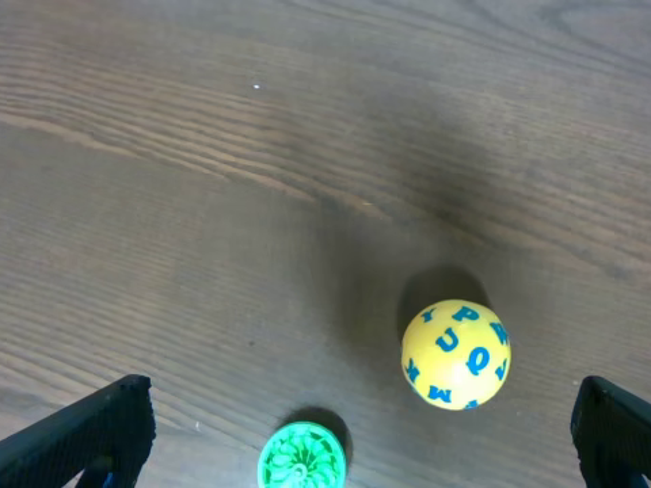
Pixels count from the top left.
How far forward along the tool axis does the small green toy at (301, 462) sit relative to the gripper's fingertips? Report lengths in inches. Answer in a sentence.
The forward distance from the fingertips along the approach axis to the small green toy at (301, 462) is 4.1 inches.

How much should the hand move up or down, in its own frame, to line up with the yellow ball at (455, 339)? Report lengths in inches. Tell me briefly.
The gripper should go 3.2 inches down.

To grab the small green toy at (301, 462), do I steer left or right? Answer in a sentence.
Horizontally, the small green toy at (301, 462) is offset from the gripper to the left.

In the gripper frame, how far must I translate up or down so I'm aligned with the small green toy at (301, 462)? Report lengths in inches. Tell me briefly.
It's 6.1 inches down.

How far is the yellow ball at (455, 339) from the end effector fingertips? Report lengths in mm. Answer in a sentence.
The distance from the fingertips to the yellow ball at (455, 339) is 159 millimetres.

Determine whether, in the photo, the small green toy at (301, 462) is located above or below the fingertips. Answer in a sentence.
In the photo, the small green toy at (301, 462) is below the fingertips.

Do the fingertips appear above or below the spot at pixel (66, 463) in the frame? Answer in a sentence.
In the frame, the fingertips are above the spot at pixel (66, 463).

